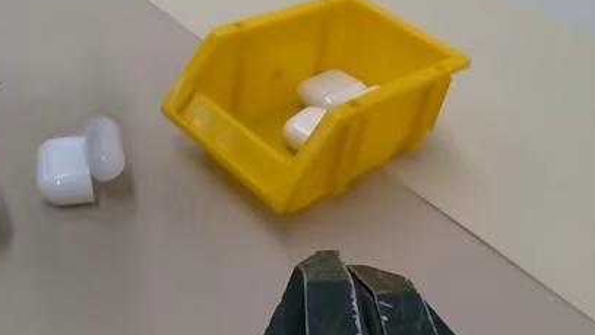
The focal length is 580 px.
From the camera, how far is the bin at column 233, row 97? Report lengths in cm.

39.5

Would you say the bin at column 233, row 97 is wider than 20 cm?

no

